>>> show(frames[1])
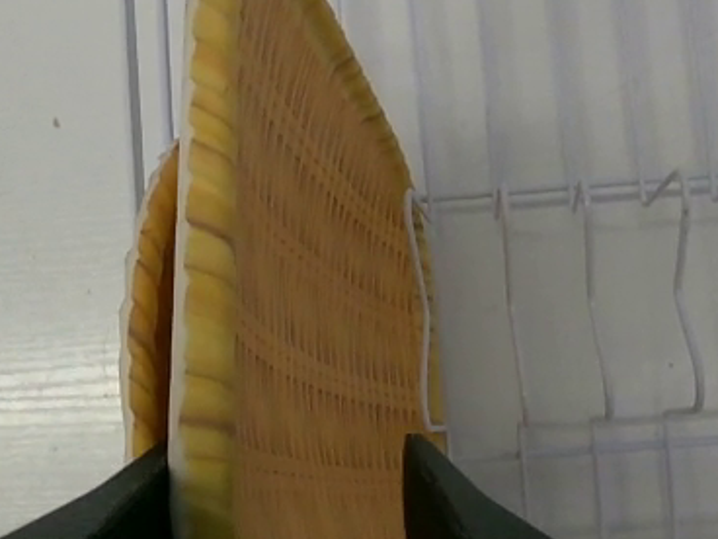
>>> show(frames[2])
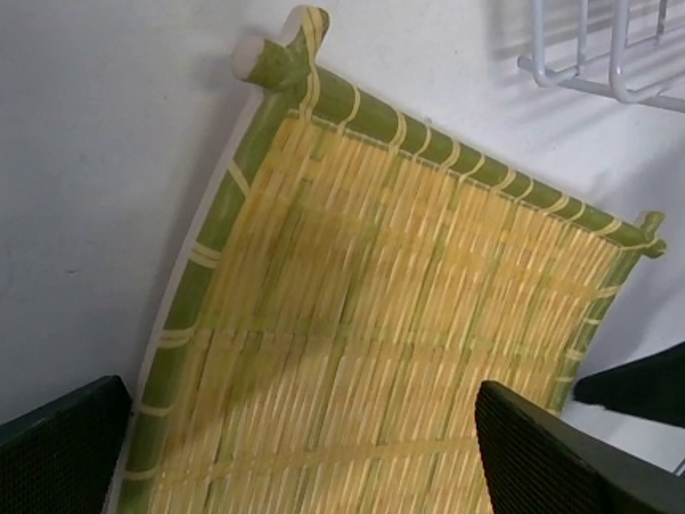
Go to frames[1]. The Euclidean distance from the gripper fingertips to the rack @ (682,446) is 23.1 cm.
